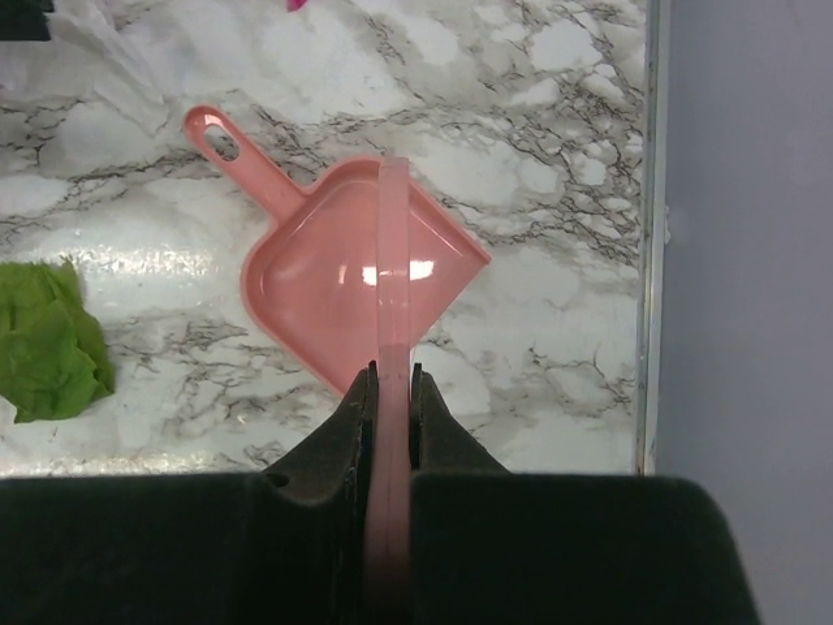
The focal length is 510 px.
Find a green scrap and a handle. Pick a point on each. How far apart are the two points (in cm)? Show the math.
Green scrap: at (56, 370), depth ≈ 30.4 cm
Handle: at (253, 169), depth ≈ 31.7 cm
Gap across the image ≈ 16.9 cm
Depth gap = 31.7 − 30.4 = 1.3 cm
Total distance = √(gap across the image² + depth gap²) = √(16.9² + 1.3²) = 16.9 cm
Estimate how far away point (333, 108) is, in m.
0.358
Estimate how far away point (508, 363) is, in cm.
38.3
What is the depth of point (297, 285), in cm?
35.2
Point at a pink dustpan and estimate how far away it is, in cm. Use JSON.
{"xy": [307, 280], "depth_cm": 35.3}
